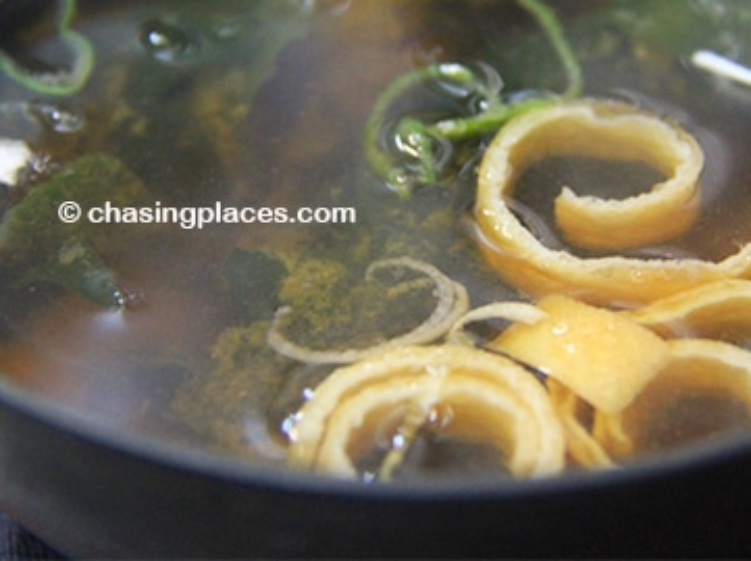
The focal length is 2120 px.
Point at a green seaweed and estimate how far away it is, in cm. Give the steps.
Location: (75, 237)
Endpoints: (48, 281), (105, 154)
Span in the image = sqrt((105 - 48)**2 + (281 - 154)**2) = 139 px
True span ~ 1.4 cm
Distance from the camera = focal length * true span / span in the image = 2120 * 1.4 / 139 = 21.4 cm
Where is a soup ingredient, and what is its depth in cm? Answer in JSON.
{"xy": [604, 271], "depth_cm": 21.1}
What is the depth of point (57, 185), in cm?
22.6
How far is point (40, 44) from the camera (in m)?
0.247
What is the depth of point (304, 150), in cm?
23.2
